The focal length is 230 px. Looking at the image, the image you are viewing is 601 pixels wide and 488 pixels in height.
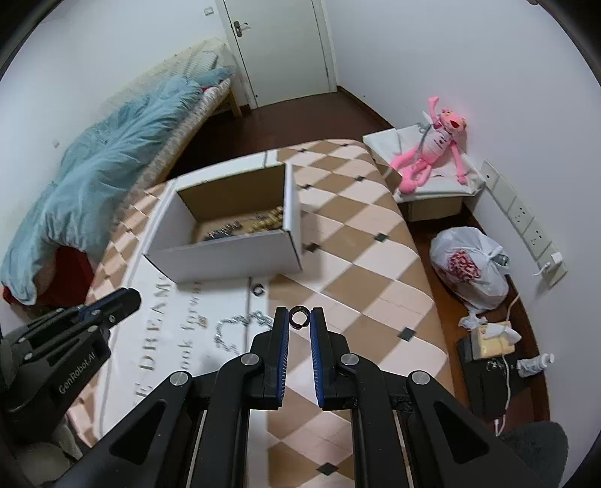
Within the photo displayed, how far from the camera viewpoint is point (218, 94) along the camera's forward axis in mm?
1323

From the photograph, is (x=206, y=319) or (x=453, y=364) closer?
(x=206, y=319)

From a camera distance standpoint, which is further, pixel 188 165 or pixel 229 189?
pixel 188 165

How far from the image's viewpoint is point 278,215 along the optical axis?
1.046 ft

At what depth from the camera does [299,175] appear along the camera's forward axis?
37.8cm

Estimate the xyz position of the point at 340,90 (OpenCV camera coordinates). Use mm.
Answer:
(436, -1719, 1933)

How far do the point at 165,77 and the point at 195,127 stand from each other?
1.38 meters

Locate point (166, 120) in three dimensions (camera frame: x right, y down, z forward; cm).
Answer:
(-53.7, -55.2, 71.6)

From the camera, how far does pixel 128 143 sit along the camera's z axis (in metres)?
0.53

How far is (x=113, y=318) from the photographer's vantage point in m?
0.12

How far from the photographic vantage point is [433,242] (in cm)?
68.8

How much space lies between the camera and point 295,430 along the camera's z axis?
0.16 m

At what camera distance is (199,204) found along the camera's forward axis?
0.33 meters

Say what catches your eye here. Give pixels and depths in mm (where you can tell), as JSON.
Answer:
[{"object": "small black ring", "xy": [299, 317]}, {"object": "white cardboard box", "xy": [225, 258], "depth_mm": 240}, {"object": "white plastic bag", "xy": [469, 266], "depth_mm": 487}, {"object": "pink plush toy", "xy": [431, 149], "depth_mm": 669}]

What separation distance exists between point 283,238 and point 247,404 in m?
0.17

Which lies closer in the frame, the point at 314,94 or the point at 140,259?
the point at 140,259

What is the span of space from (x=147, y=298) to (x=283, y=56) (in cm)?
242.1

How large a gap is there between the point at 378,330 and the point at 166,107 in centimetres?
114.2
